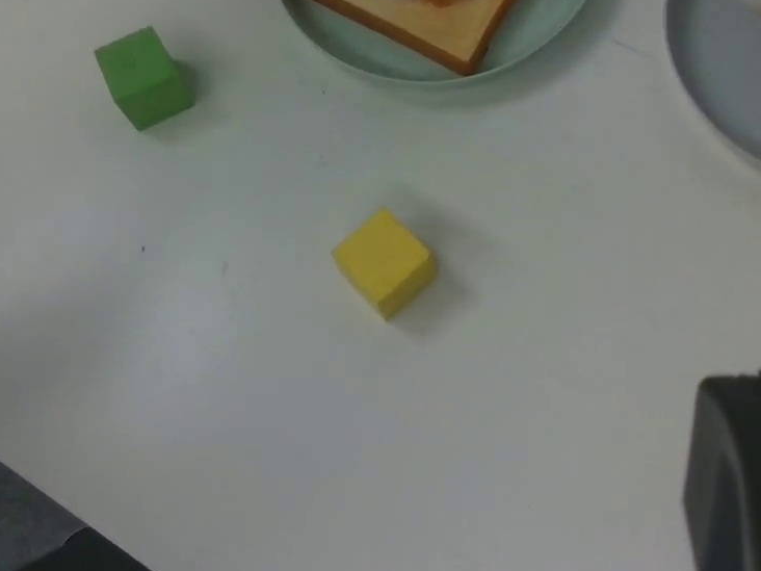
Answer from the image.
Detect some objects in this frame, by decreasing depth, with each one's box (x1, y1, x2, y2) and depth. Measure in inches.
- green cube: [95, 27, 194, 130], 19.6 in
- yellow cube: [333, 208, 437, 320], 17.5 in

